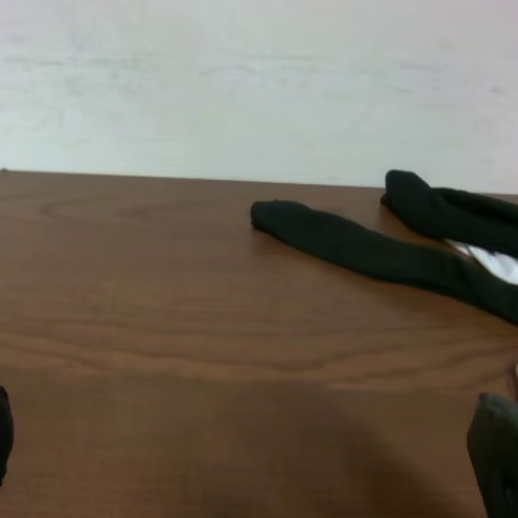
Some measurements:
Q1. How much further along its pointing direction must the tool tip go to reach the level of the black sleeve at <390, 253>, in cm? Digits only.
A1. 33.0

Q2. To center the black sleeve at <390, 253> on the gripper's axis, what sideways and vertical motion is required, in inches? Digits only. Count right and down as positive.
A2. 5.5, 4.3

